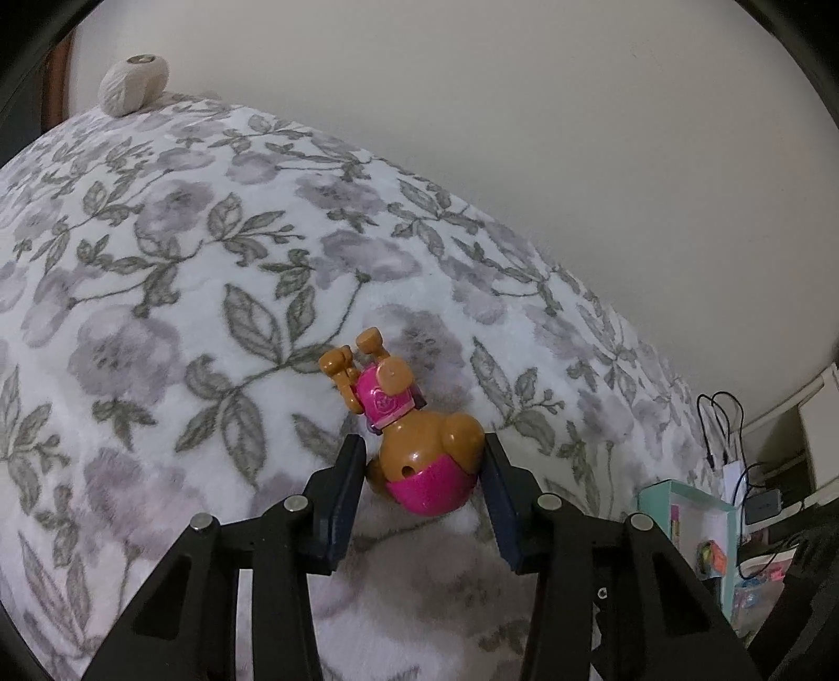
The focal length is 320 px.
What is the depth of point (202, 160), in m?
0.192
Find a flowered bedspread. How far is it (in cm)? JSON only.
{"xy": [190, 249], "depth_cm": 15.1}
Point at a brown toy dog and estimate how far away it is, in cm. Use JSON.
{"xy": [426, 464], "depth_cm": 10.2}
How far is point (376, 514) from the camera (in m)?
0.127
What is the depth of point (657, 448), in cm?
23.0
